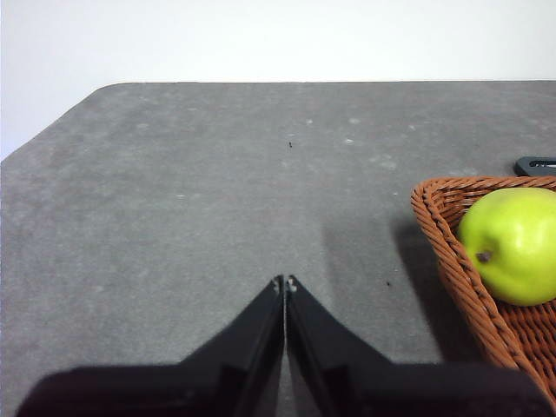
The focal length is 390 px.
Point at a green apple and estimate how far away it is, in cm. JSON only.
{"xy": [506, 232], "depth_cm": 22.9}
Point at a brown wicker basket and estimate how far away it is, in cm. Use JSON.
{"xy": [500, 334], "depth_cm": 19.0}
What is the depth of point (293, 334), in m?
0.10
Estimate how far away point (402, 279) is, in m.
0.30
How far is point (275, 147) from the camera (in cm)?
50.6
